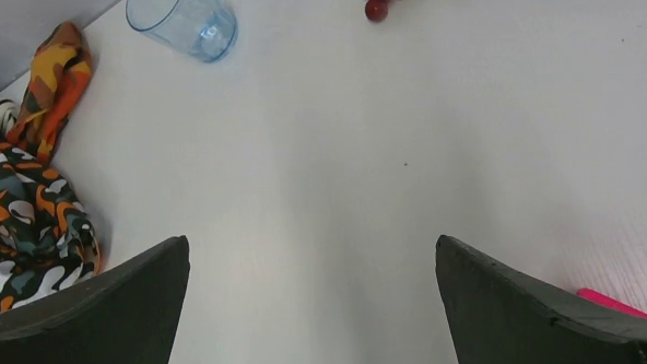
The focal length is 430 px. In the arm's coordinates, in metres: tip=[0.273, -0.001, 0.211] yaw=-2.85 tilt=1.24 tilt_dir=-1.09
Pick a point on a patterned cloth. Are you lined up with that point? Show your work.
Patterned cloth: pixel (28, 244)
Going straight down, the gripper lands at: (440, 290)
Gap right in the image ≈ -0.422 m
Gap up in the image ≈ 0.064 m
Image right, in the arm's axes = (cos(yaw), sin(yaw)) = (cos(-2.85), sin(-2.85)) = (-0.958, -0.287)
Image up, in the arm's axes = (-sin(yaw), cos(yaw)) = (0.287, -0.958)
Move = gap right × image right + gap up × image up = -0.422 × (-0.958, -0.287) + 0.064 × (0.287, -0.958) = (0.423, 0.060) m
Goal = tip + move = (0.273, -0.001) + (0.423, 0.060) = (0.696, 0.059) m
Distance to move = √(0.423² + 0.060²) = 0.427 m
Lined up (within 0.02 m)? 0.427 ≥ 0.02, so no
